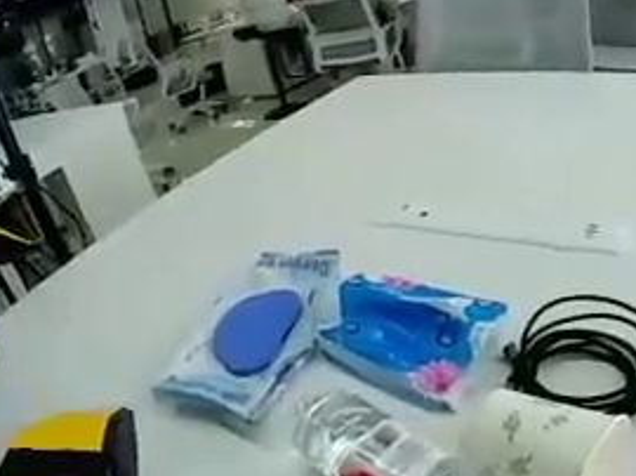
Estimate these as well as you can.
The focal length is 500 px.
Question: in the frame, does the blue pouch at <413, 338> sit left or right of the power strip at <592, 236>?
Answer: Left

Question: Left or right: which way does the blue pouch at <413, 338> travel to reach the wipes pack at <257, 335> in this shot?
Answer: Left

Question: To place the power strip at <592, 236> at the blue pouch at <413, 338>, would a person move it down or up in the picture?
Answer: Down

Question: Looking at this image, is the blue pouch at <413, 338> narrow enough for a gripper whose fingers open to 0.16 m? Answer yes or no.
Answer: Yes

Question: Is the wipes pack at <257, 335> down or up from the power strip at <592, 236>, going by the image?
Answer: Down

